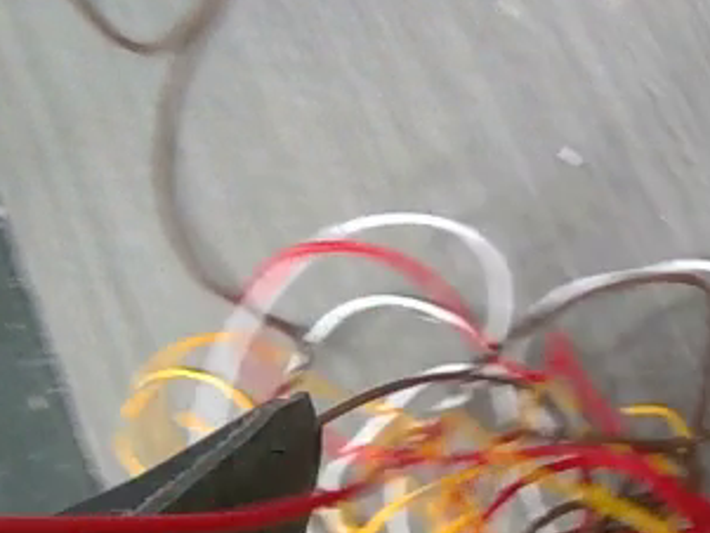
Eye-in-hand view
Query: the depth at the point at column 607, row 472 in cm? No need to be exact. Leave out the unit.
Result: 19
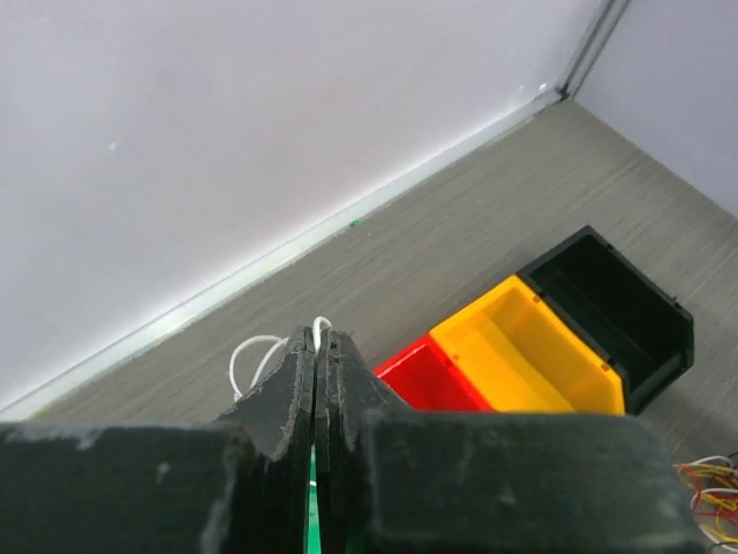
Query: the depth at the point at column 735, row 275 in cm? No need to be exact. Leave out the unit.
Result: 67
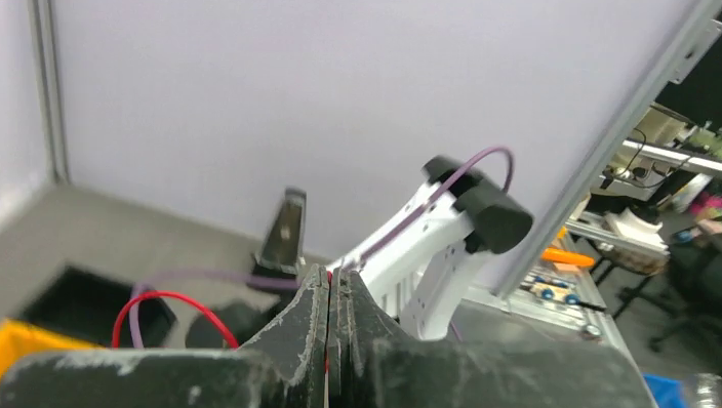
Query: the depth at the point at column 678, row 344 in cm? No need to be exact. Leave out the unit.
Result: 229
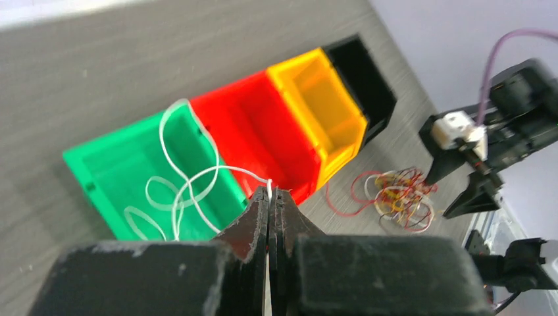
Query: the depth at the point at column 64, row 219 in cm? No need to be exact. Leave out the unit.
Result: 28
